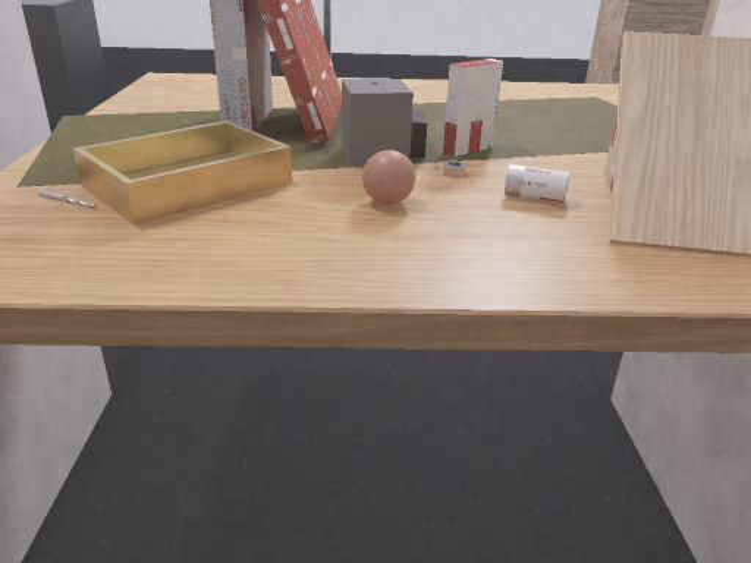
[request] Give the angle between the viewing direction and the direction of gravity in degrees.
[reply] Approx. 61°.
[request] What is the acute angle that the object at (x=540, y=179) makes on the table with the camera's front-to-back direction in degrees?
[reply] Approx. 70°.
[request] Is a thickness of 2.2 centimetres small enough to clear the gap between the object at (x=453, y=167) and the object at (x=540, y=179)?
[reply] Yes.
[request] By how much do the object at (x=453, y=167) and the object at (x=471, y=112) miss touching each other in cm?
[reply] Approx. 3.9 centimetres.
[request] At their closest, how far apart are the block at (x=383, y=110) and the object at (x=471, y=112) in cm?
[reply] Approx. 4.2 centimetres.
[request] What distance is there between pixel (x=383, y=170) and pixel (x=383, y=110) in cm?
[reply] Approx. 11.0 centimetres.
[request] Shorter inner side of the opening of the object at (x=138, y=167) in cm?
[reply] Approx. 9.3 centimetres.
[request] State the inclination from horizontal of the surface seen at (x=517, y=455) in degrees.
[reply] Approx. 0°.
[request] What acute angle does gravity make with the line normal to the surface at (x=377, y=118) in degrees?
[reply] Approx. 90°.
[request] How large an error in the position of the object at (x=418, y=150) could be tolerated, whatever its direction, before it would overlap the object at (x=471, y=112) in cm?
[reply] Approx. 2.0 centimetres.
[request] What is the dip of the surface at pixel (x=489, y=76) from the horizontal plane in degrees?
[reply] Approx. 90°.
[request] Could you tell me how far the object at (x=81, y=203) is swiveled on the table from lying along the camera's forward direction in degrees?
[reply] Approx. 67°.
